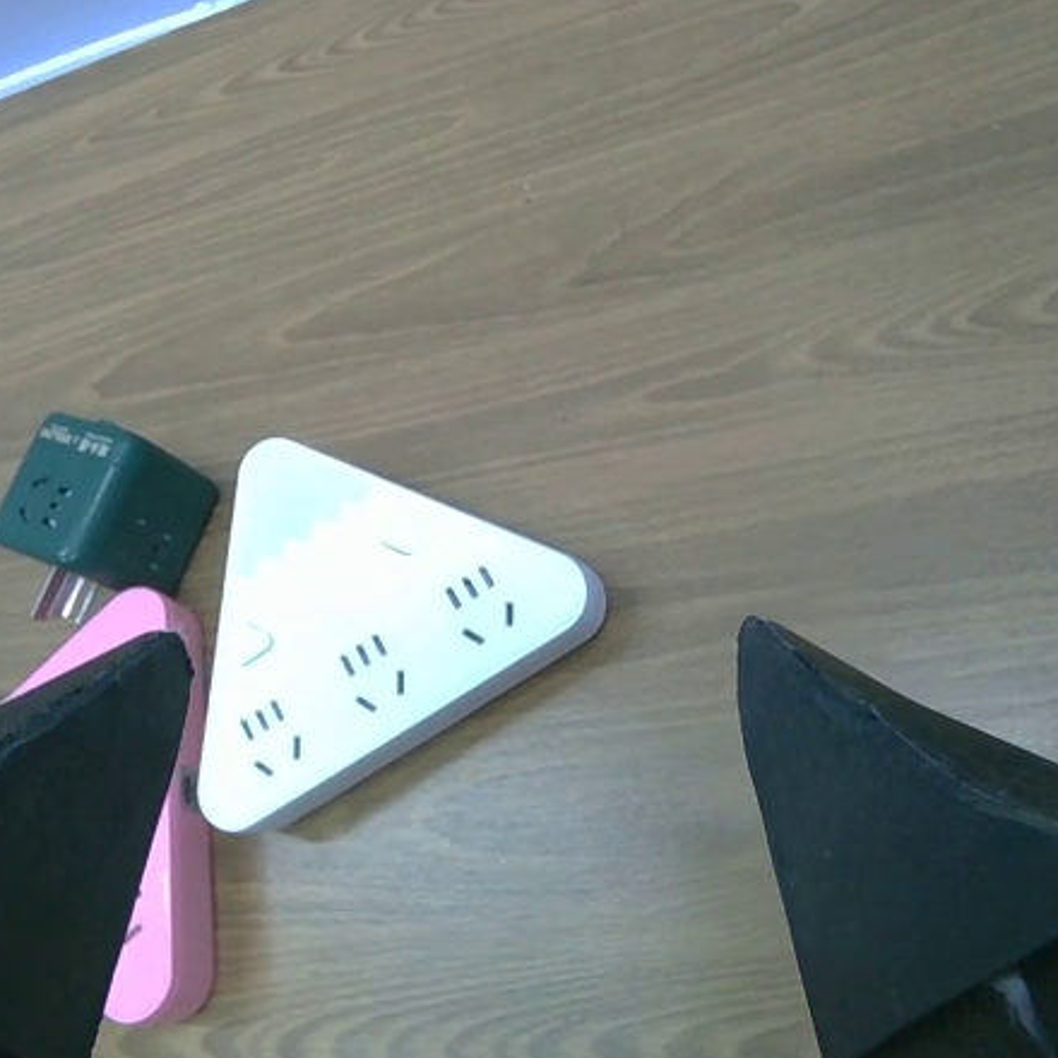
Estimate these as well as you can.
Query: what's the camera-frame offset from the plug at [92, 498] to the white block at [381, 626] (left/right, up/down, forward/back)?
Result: 11.2 centimeters to the right; 4.3 centimeters down; 4.1 centimeters back.
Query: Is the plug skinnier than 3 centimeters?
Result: Nope.
